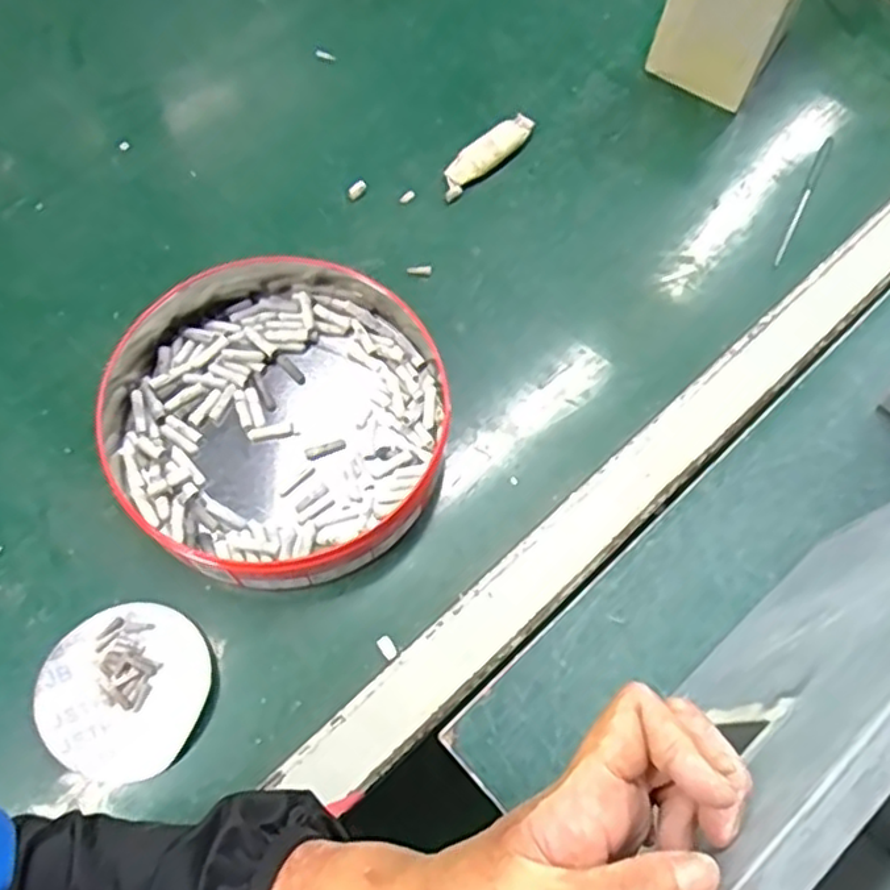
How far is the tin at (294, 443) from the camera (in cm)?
62.2
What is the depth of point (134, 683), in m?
0.554
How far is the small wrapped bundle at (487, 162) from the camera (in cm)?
73.6
